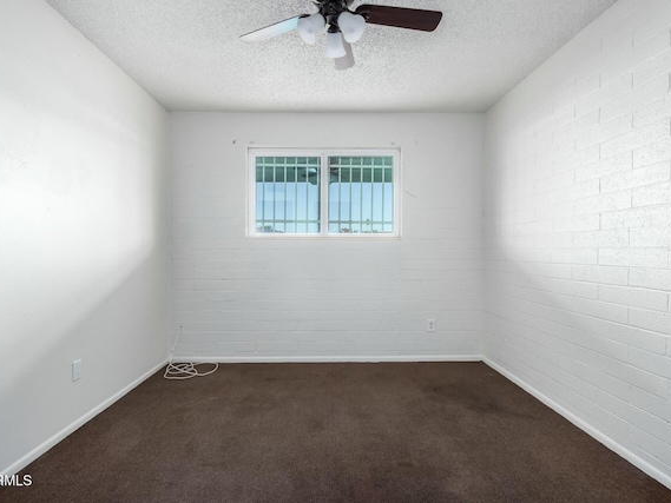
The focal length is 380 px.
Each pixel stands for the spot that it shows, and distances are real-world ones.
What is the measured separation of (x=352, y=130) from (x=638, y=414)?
310 centimetres

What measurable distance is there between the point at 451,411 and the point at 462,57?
8.19ft

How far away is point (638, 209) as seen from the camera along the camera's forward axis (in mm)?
2008

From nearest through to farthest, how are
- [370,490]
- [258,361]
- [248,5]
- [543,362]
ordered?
[370,490] < [248,5] < [543,362] < [258,361]

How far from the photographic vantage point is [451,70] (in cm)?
292

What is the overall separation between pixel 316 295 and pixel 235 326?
0.87m

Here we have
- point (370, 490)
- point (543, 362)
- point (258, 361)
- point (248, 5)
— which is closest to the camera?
point (370, 490)

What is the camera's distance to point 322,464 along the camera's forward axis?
195cm

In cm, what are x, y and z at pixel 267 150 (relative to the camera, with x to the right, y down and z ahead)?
(-71, -104, 387)

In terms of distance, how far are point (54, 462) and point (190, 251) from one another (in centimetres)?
212

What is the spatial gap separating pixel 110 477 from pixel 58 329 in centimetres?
89

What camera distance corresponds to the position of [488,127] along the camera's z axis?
3785 mm

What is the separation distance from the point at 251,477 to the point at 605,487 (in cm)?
167

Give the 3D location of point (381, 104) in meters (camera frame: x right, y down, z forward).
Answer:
(0.43, -1.39, 3.58)

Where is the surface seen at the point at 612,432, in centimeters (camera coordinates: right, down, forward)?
(156, 102, 217)

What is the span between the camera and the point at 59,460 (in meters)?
1.95

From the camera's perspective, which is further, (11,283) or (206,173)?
(206,173)

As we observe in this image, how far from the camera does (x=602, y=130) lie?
2.27 metres

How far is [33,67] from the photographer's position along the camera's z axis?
1972mm

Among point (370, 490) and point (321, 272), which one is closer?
point (370, 490)

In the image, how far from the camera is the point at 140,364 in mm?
3161

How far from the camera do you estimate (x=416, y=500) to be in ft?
5.52

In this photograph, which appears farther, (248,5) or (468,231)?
(468,231)
